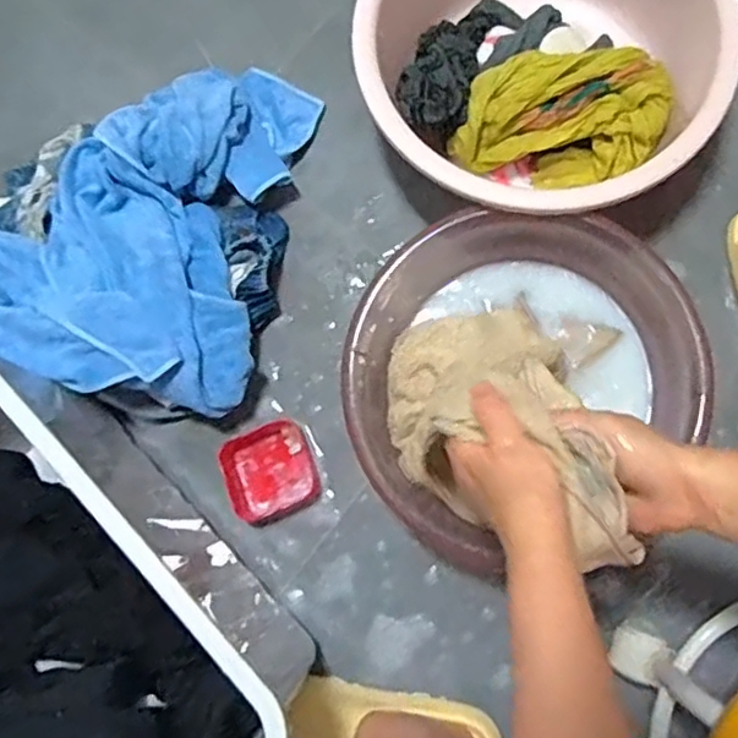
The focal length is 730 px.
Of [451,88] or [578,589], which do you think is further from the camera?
[451,88]

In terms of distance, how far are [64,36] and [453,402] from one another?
770 millimetres

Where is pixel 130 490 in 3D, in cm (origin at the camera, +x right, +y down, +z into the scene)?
(-23.2, 11.5, 78.6)

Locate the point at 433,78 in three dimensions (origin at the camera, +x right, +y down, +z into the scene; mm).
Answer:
(67, -297, 709)

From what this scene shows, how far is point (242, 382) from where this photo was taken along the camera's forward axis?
0.756 metres

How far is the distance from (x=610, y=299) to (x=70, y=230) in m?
0.571

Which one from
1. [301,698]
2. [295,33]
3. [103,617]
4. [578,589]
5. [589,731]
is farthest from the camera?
[295,33]

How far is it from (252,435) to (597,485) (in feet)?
1.483

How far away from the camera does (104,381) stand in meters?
0.729

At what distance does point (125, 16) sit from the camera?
92.9 cm

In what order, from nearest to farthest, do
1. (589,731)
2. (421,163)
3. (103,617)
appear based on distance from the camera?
1. (589,731)
2. (103,617)
3. (421,163)

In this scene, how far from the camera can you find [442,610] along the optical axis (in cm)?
76.7

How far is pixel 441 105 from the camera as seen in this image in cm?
71.2

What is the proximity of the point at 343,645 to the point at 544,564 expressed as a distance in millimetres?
403

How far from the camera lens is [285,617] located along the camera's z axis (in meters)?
0.780

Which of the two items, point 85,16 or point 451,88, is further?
point 85,16

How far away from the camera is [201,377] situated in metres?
0.735

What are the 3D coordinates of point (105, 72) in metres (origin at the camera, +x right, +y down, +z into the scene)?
(-0.323, -0.373, 0.919)

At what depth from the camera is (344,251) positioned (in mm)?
836

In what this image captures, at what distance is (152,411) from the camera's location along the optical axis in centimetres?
83.1

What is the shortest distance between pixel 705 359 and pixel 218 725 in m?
0.504

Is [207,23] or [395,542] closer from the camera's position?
[395,542]

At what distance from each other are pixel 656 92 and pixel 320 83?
0.394 m
